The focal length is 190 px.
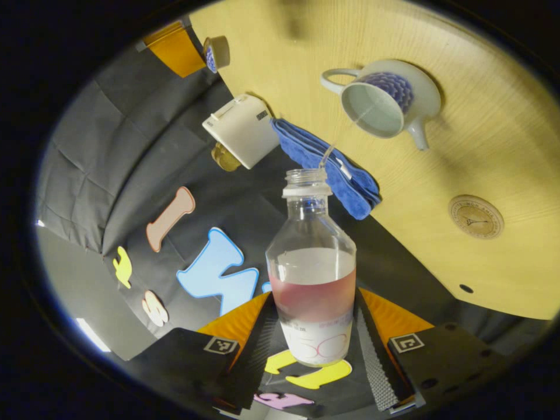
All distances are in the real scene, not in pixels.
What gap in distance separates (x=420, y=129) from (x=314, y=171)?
99 mm

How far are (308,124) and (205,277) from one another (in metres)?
0.609

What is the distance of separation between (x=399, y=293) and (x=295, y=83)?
664 millimetres

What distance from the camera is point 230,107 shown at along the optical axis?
41.5 cm

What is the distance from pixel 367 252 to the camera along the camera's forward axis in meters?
0.475

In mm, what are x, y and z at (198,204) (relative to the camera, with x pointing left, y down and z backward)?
(298, -23, -630)

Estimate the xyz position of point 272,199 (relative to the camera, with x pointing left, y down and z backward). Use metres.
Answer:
(0.023, -0.037, -0.561)

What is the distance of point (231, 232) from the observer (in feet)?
1.875

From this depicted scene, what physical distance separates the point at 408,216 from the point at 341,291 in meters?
0.375

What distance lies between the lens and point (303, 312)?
9.7 centimetres

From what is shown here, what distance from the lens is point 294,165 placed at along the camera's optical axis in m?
0.575

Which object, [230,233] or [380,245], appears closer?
[380,245]

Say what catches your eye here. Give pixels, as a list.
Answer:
- clear water bottle (312, 274)
- wooden table (519, 145)
- round coaster (476, 216)
- open white-and-blue teapot (386, 105)
- lid (211, 59)

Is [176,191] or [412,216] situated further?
[176,191]

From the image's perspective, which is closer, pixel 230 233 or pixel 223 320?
pixel 223 320

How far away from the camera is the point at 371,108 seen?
0.424 ft

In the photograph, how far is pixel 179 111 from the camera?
48.0 cm

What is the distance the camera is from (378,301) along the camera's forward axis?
98mm
